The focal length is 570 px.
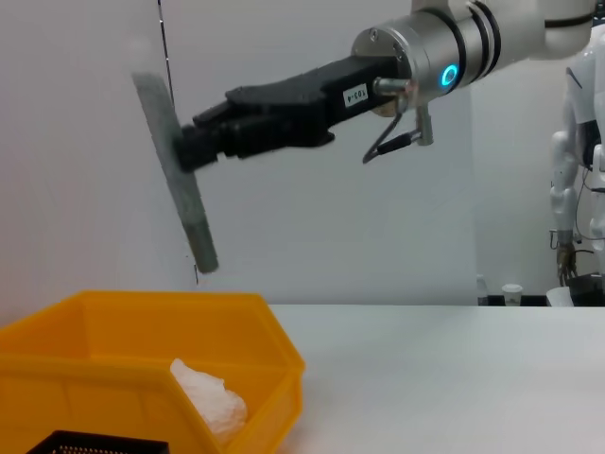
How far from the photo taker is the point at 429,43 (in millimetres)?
384

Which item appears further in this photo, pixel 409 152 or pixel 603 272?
pixel 603 272

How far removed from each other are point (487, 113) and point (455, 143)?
5.363 feet

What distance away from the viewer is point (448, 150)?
2.383 ft

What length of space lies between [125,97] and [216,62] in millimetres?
142

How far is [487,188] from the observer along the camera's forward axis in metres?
2.288

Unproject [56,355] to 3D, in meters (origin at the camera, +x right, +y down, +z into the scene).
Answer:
(-0.204, 0.107, 0.493)

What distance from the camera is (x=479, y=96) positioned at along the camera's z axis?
7.291 ft

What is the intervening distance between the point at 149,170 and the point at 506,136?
1806 mm

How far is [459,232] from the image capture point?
74.1 cm

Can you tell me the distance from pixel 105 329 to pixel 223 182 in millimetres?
339

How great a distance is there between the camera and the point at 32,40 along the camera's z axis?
56.6 centimetres

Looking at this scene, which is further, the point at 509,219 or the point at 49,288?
the point at 509,219

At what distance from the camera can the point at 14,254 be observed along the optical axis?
1.745ft

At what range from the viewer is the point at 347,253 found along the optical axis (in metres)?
0.784

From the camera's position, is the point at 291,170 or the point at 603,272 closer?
the point at 291,170

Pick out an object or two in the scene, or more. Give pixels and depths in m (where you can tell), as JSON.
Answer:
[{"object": "glue", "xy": [180, 176]}, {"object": "can", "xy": [114, 377], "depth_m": 0.366}]

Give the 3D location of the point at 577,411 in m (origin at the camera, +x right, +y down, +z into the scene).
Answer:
(0.228, 0.148, 0.472)
